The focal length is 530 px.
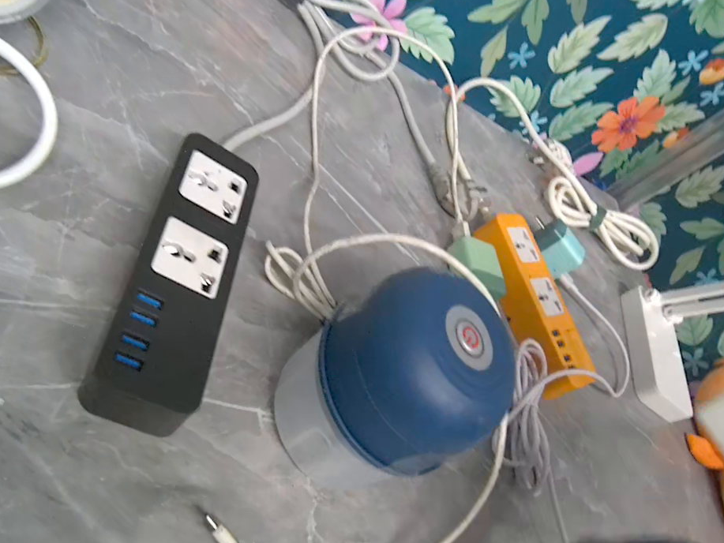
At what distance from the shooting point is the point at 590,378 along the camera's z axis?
1.506ft

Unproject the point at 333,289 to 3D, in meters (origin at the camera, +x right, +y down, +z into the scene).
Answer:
(-0.021, 0.013, 0.365)

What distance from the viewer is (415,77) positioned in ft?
1.89

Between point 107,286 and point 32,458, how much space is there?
0.285 ft

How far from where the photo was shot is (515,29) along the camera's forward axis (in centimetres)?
59.7

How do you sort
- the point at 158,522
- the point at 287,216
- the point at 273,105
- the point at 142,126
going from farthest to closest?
1. the point at 273,105
2. the point at 287,216
3. the point at 142,126
4. the point at 158,522

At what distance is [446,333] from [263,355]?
0.400 feet

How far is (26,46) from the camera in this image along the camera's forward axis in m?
0.30

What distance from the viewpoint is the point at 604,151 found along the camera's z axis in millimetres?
756

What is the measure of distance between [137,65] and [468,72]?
0.40m

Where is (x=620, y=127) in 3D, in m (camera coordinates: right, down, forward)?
(0.334, -0.172, 0.725)

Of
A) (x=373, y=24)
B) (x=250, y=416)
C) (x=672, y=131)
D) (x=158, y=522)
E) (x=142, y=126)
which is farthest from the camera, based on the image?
(x=672, y=131)

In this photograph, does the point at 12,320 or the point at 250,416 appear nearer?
the point at 12,320

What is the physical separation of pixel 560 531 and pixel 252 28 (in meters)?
0.44

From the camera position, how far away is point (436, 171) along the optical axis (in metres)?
0.50

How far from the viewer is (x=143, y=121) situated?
331 mm

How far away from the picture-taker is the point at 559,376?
1.403 feet

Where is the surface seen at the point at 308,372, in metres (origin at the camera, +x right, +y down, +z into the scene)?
(-0.028, 0.049, 0.263)

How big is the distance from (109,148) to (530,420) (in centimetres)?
34.3

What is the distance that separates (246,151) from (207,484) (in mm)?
215

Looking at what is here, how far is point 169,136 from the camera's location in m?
0.34

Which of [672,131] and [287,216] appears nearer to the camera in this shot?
[287,216]

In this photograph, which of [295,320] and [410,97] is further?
[410,97]
